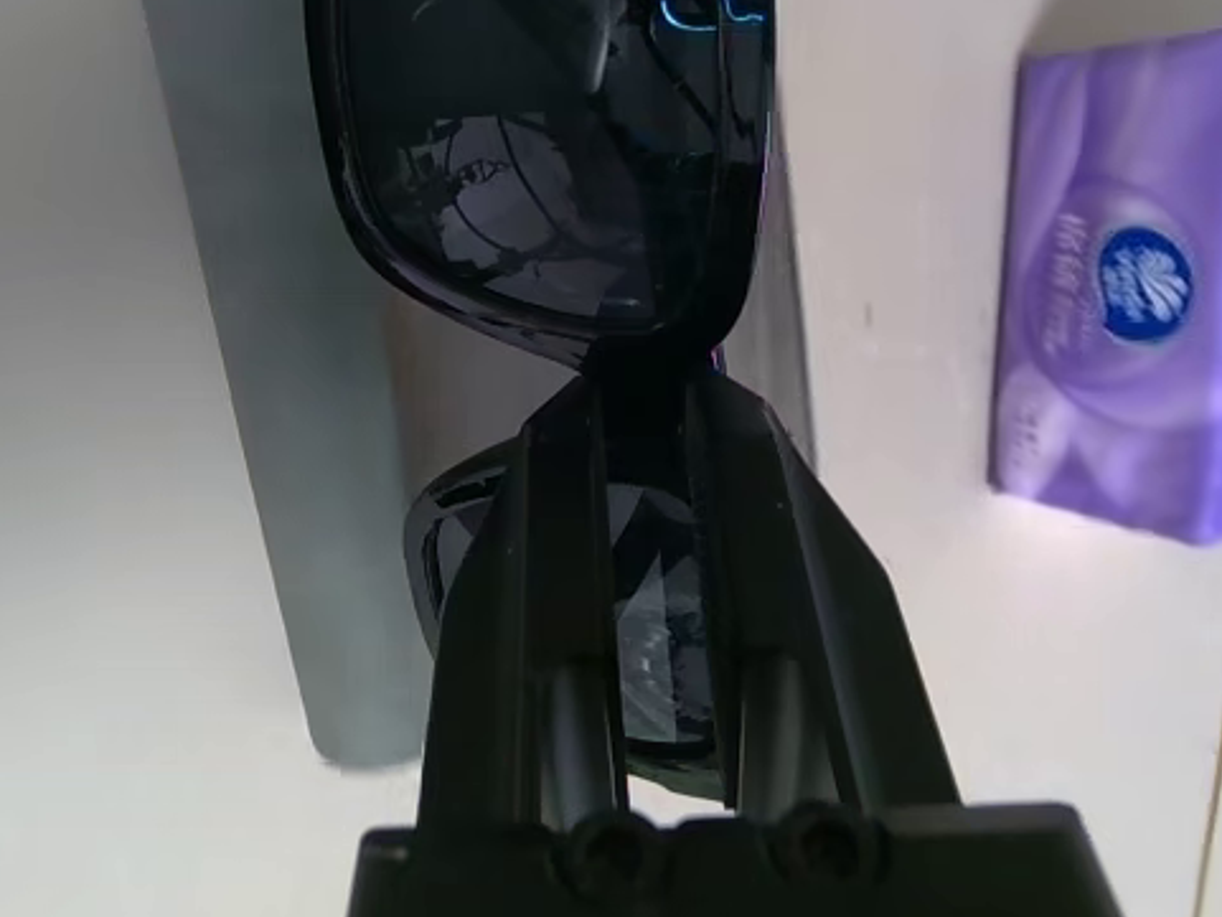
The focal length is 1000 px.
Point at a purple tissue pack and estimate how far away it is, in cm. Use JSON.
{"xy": [1182, 318], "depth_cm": 22.1}
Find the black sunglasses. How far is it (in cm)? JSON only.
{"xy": [547, 49], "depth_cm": 11.2}
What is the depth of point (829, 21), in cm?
22.8
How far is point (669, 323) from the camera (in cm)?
11.6
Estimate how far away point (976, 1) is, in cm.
25.1
